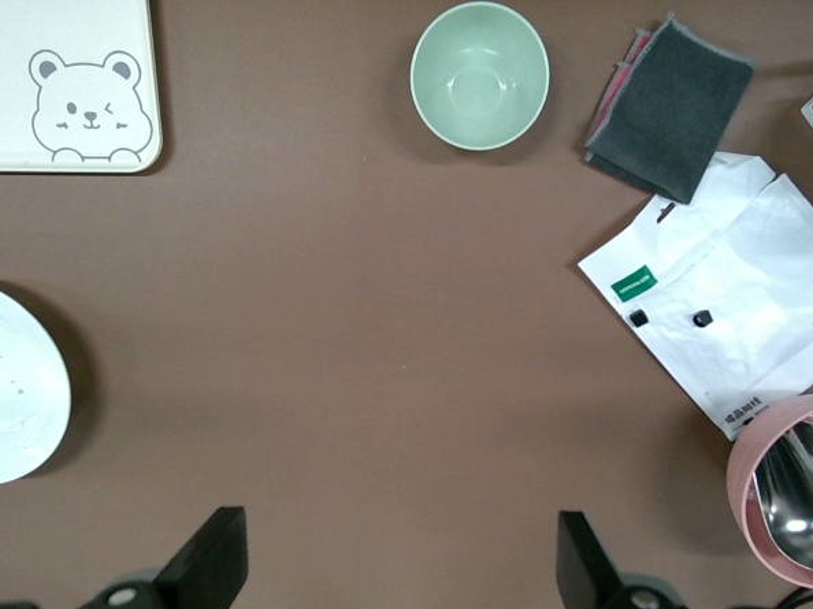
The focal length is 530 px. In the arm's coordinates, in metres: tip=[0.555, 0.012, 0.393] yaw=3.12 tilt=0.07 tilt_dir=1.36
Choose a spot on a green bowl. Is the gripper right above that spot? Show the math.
Green bowl: pixel (479, 67)
Spot straight below the gripper: (431, 320)
Error right in the picture ≈ 0.049 m
Error up in the picture ≈ 0.240 m
Picture right, in the arm's axes = (cos(yaw), sin(yaw)) = (cos(3.12), sin(3.12)) = (-1.000, 0.022)
Picture up, in the arm's axes = (-sin(yaw), cos(yaw)) = (-0.022, -1.000)
Move = error right * picture right + error up * picture up = 0.049 * (-1.000, 0.022) + 0.240 * (-0.022, -1.000) = (-0.054, -0.239) m
Goal = tip + move = (0.555, 0.012) + (-0.054, -0.239) = (0.501, -0.227) m
Distance to move = sqrt((-0.054)^2 + (-0.239)^2) = 0.245 m
Lined up (within 0.02 m)? 0.245 >= 0.02, so no
